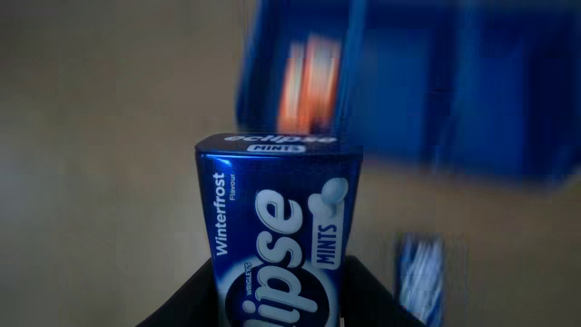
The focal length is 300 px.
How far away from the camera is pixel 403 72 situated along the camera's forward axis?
0.294 m

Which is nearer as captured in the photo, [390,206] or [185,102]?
[390,206]

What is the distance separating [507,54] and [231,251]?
0.343m

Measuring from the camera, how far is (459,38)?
29.1cm

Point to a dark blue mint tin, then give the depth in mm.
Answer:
(283,218), 62 mm

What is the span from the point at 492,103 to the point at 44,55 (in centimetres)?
51.3

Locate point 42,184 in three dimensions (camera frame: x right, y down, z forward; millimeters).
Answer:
(-275, 21, 329)

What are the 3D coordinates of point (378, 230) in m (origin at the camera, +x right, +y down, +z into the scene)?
(0.086, 0.062, 0.287)

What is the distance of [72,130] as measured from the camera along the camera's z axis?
1.115ft

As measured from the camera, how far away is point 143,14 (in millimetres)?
365

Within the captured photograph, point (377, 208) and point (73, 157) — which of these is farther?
point (73, 157)

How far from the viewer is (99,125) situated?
338mm

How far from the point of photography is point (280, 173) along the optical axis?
0.196 feet

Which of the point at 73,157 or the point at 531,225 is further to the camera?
the point at 73,157

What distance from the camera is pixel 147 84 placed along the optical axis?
0.344 meters

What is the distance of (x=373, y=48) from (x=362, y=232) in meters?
0.184

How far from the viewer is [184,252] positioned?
0.299m

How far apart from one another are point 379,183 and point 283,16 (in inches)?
7.81
